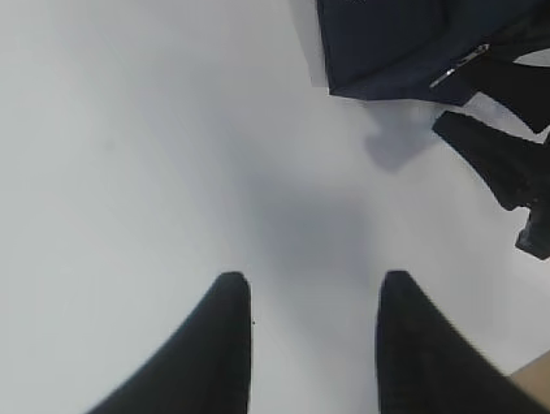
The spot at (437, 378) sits 8.3 centimetres from the camera.
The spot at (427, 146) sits 48.7 centimetres from the camera.
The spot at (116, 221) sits 42.7 centimetres from the camera.
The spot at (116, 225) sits 42.7 centimetres from the camera.
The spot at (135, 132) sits 43.5 centimetres from the camera.
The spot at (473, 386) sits 8.1 centimetres from the camera.
